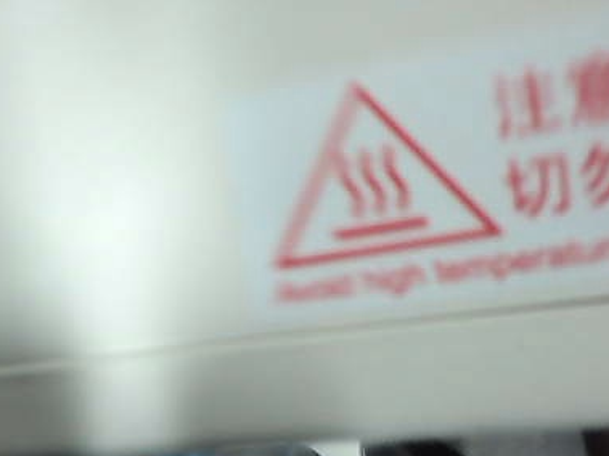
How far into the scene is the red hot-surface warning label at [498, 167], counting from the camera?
7 cm
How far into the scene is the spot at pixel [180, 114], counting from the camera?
8 cm
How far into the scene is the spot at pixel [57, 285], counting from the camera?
8 cm
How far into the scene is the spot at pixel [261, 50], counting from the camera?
7 cm
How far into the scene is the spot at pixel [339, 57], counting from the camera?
7 cm
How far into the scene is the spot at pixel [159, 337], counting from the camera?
8 cm
